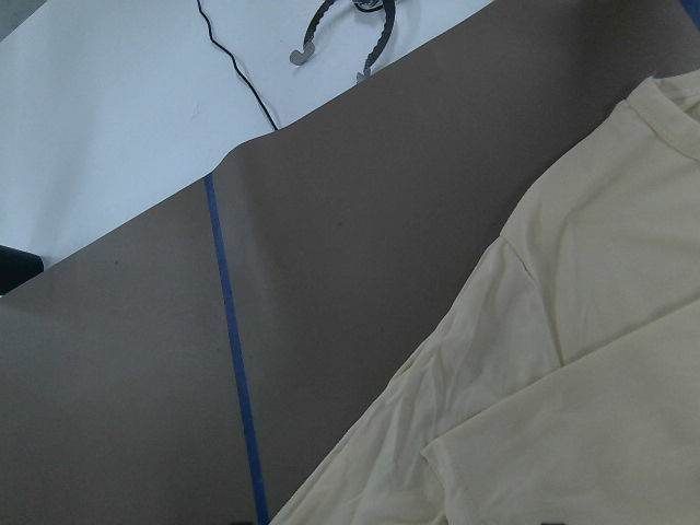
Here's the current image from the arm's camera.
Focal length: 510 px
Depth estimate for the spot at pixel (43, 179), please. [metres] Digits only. 0.822
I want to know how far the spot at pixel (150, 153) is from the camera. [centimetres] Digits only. 71.0
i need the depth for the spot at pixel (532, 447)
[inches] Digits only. 11.8
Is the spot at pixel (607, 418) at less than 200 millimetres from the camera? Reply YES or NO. NO
